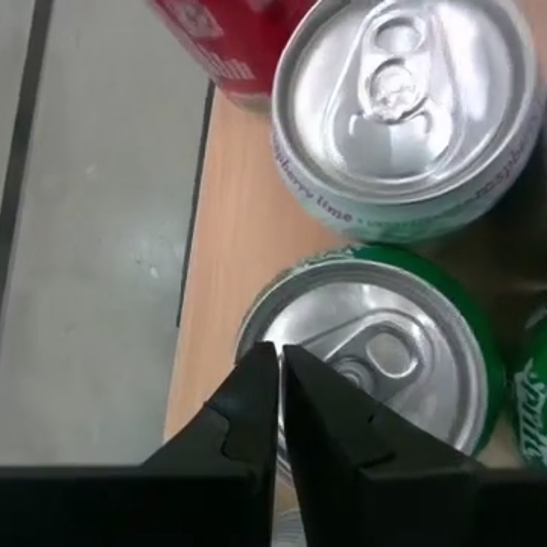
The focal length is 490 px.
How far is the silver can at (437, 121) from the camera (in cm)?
10.4
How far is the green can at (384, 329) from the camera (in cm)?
10.3
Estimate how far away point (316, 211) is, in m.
0.116
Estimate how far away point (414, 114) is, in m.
0.105
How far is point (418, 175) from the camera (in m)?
0.103
